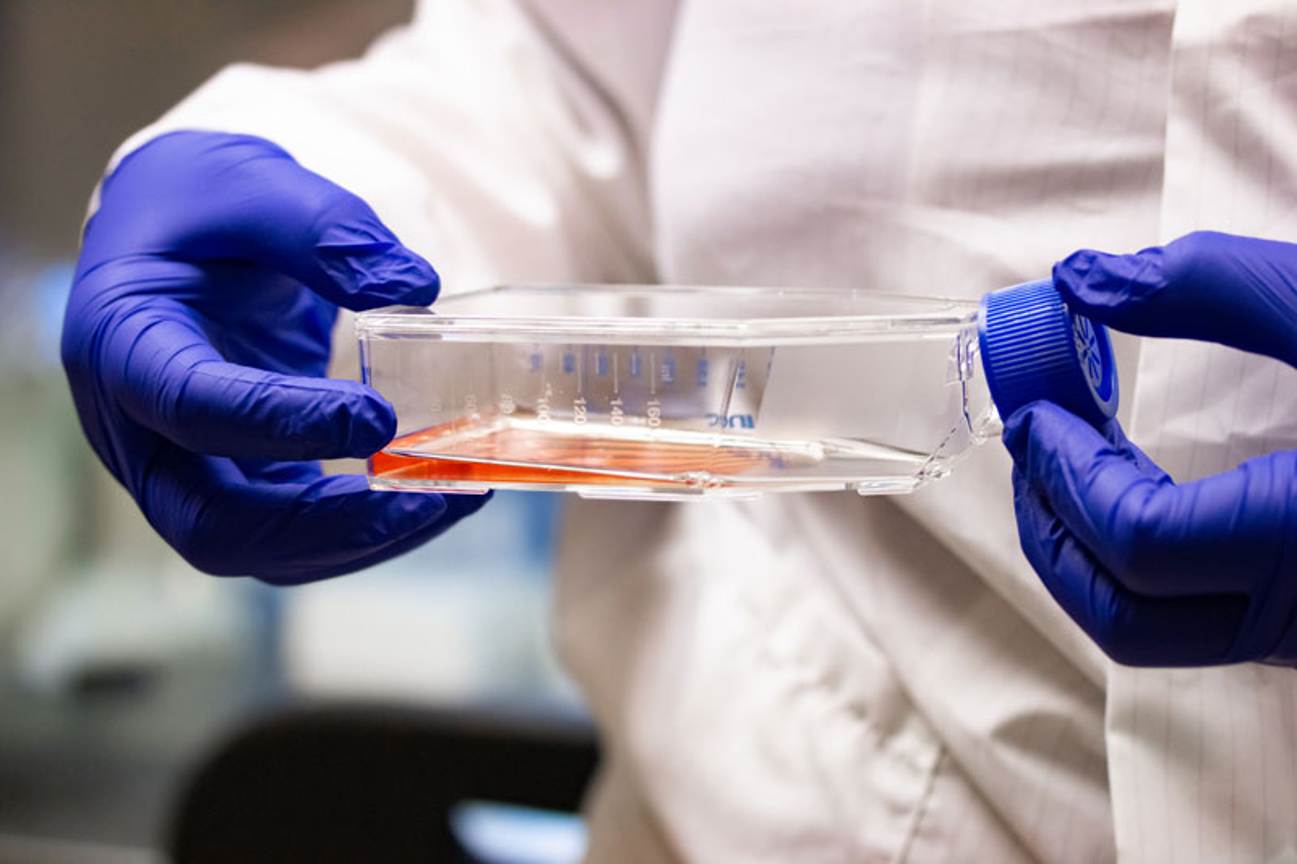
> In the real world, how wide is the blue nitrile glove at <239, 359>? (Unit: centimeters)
~10.8 cm
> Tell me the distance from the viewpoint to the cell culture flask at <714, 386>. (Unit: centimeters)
~40.5 cm
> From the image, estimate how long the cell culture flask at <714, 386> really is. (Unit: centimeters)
~20.6 cm
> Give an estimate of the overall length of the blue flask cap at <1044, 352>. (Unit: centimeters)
~4.3 cm
